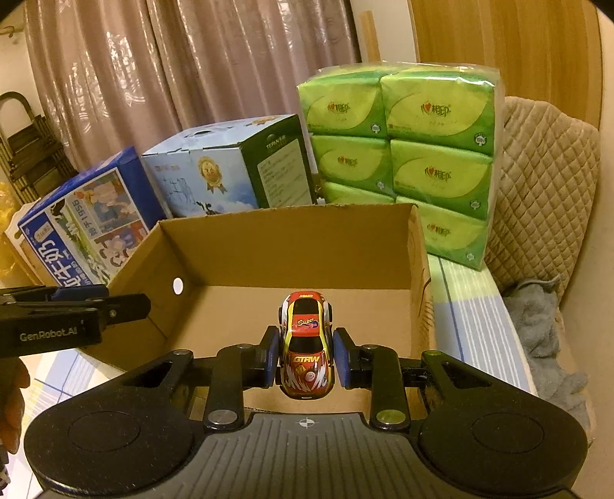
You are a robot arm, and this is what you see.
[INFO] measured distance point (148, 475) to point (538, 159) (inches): 24.8
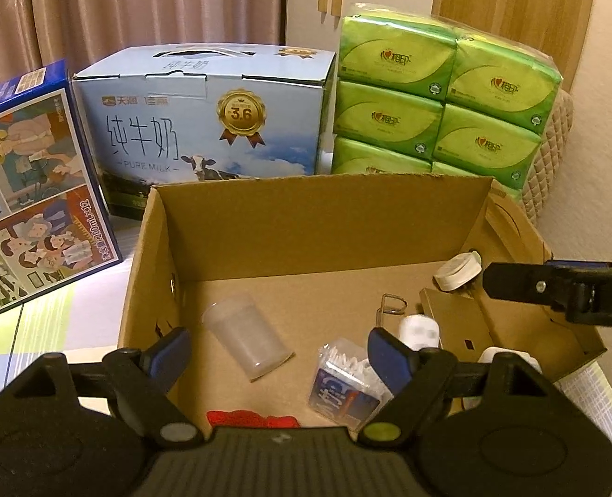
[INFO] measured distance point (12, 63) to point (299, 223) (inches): 50.2
